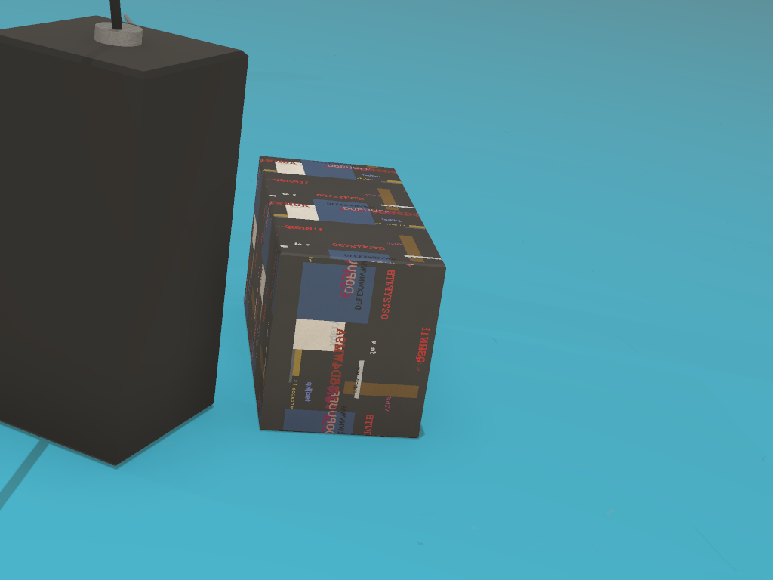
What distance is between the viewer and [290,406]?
526 millimetres

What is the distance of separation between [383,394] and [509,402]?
7.9 cm

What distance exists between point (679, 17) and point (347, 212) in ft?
4.529

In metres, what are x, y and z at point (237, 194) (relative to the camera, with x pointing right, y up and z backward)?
(-0.092, 0.059, -0.811)

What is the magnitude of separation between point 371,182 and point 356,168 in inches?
0.86

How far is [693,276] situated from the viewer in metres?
0.784

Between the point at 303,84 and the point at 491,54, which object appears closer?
the point at 303,84

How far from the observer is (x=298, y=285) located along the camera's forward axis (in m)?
0.507

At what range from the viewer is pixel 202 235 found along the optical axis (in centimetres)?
49.5

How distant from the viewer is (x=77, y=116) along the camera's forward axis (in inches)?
17.63

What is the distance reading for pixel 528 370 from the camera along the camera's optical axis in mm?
621

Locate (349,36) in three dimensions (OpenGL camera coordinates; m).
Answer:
(-0.038, 0.261, -1.353)

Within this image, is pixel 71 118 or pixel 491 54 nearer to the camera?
pixel 71 118

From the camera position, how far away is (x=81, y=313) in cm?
47.1

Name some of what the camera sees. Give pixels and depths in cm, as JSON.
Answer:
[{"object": "box", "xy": [340, 300], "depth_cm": 51.1}]

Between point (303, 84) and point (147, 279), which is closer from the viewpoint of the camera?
point (147, 279)

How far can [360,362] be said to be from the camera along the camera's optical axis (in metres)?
0.523

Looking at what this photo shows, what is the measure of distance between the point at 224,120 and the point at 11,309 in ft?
0.344
